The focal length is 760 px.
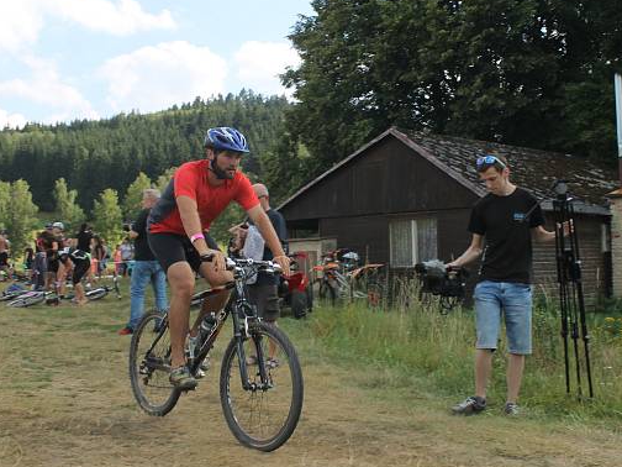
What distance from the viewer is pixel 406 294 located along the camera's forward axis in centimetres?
1167

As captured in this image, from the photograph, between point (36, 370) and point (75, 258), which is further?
point (75, 258)

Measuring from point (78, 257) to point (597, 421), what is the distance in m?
12.6

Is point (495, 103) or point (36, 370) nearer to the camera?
point (36, 370)

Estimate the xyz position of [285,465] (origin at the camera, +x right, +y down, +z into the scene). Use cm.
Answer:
(-15, 136, 450)

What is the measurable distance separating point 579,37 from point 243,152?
1117 inches

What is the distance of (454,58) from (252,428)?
81.5 feet

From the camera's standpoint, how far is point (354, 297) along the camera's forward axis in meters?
15.6

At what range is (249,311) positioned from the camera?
5.14m

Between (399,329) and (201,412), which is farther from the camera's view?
(399,329)

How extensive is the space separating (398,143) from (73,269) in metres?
10.4

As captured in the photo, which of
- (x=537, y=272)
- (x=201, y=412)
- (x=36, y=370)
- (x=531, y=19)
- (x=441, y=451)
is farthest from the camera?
(x=531, y=19)

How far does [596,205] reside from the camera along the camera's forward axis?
73.3 feet

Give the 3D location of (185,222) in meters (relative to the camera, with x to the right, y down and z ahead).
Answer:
(-0.83, -0.07, 5.12)

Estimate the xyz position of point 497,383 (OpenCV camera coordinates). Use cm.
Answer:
(176, 141, 712)

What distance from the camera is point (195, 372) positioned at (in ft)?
18.2

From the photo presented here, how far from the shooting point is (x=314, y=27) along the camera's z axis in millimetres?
33330

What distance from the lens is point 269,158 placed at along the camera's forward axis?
34.2 meters

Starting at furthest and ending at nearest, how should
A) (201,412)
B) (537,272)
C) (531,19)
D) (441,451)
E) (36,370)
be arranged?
(531,19)
(537,272)
(36,370)
(201,412)
(441,451)

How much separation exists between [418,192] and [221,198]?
56.5 feet

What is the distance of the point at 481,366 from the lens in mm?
6238

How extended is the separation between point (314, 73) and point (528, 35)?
28.7 feet

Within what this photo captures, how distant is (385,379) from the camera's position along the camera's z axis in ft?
25.0
